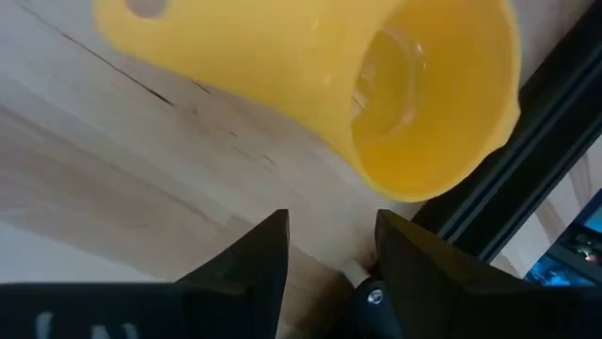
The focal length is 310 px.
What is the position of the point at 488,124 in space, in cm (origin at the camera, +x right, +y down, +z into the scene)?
(7.6, -1.8, 12.5)

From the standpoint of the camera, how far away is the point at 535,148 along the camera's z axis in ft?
0.674

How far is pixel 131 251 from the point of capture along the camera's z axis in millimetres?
126

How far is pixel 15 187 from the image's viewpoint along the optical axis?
10.2 centimetres

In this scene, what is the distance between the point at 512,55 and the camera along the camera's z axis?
4.33 inches

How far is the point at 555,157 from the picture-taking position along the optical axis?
0.215 metres

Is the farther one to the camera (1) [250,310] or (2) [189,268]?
(2) [189,268]

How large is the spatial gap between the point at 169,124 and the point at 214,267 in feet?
0.234

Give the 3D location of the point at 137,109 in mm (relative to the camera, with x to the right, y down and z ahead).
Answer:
(-60, -21, 109)

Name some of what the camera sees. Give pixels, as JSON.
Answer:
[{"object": "yellow cup", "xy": [310, 75]}]

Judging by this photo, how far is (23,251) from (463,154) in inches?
6.82

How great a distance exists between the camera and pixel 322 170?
154 millimetres

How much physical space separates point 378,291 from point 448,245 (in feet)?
0.362

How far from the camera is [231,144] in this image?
129 millimetres

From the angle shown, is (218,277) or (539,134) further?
(539,134)

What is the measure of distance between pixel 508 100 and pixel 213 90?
0.116 m

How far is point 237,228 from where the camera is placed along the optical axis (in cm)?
14.4

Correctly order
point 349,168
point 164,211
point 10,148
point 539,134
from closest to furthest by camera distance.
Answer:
1. point 10,148
2. point 164,211
3. point 349,168
4. point 539,134
